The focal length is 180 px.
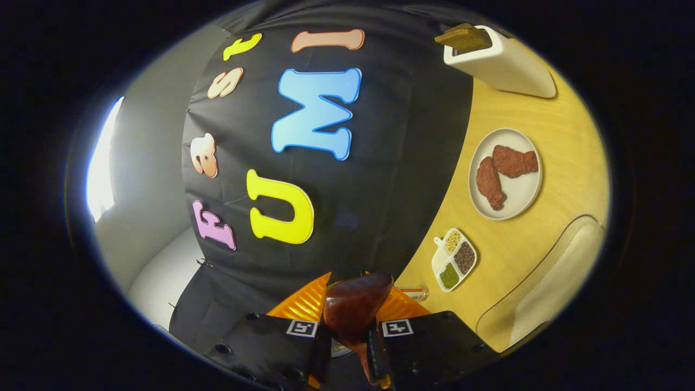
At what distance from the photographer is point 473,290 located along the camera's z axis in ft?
0.90

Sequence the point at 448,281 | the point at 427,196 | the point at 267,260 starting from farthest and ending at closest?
the point at 267,260 > the point at 427,196 > the point at 448,281

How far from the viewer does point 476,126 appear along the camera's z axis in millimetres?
370

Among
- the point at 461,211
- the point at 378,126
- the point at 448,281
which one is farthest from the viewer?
the point at 378,126

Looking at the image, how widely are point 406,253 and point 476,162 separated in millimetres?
483

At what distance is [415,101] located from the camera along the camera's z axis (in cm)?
43.6

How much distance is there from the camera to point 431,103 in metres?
0.43

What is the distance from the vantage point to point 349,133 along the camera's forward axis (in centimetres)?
50.2

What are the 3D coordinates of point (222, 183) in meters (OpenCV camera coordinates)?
(-0.559, -0.079, 0.619)

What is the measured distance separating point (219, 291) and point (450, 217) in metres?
1.38

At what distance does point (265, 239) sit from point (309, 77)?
0.74 m

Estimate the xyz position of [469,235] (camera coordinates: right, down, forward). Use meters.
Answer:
(0.310, 0.106, 0.361)

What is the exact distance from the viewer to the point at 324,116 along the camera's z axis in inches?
19.22

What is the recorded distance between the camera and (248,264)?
2.523 feet

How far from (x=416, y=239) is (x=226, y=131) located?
0.91 m

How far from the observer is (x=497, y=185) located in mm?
250

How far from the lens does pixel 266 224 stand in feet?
2.15

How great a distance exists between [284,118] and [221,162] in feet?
1.19

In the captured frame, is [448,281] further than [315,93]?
No

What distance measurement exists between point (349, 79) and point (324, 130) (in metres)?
0.22

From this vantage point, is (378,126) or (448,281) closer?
(448,281)

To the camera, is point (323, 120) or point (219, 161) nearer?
point (323, 120)

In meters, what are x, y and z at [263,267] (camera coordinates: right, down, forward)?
(-0.443, 0.400, 0.764)
